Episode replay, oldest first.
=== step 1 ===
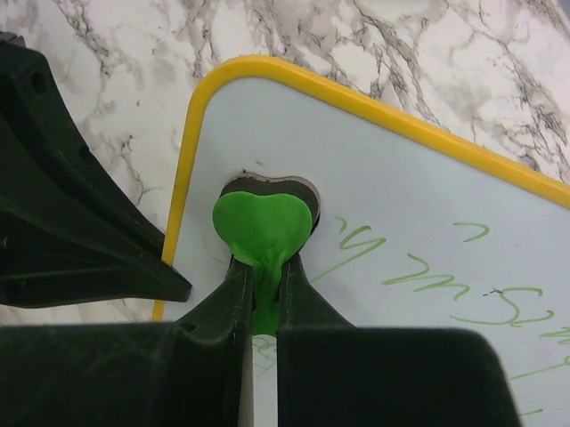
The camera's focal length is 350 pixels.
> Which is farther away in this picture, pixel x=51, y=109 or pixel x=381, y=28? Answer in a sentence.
I'd go with pixel x=381, y=28.
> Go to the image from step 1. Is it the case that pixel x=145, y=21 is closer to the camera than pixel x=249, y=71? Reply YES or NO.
NO
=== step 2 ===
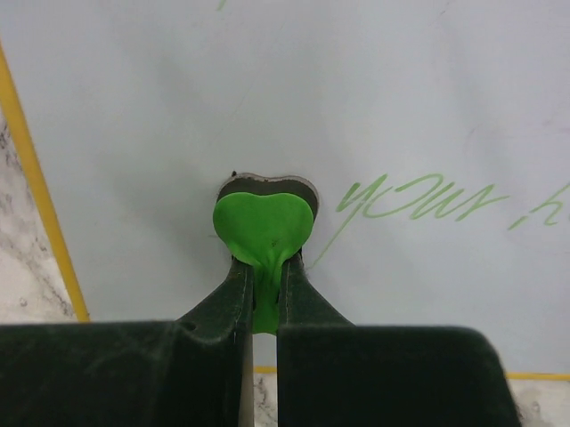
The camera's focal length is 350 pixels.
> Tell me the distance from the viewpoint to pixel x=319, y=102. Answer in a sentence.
The camera is 123 millimetres from pixel x=319, y=102.
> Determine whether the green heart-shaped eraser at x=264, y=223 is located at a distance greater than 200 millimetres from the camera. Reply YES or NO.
NO
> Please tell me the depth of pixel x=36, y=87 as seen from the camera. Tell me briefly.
Maybe 115 millimetres.
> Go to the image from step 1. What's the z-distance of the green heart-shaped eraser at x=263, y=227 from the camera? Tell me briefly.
Roughly 119 millimetres.
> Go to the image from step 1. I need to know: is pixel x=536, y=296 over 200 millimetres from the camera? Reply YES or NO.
NO
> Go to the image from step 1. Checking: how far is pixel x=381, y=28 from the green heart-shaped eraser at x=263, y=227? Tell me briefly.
337 millimetres
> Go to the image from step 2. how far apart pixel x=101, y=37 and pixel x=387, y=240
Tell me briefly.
Around 134 millimetres, point to point.
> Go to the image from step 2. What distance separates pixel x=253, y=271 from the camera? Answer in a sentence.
It's 114 millimetres away.
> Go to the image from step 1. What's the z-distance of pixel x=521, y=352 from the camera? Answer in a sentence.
Its depth is about 158 millimetres.
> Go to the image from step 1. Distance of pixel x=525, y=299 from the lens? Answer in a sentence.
I'd estimate 139 millimetres.
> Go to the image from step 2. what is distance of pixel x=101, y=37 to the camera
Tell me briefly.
Looks like 107 millimetres.
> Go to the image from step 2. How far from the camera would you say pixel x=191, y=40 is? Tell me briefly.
109 millimetres.
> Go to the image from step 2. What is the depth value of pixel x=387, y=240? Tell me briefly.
Looks like 160 millimetres.
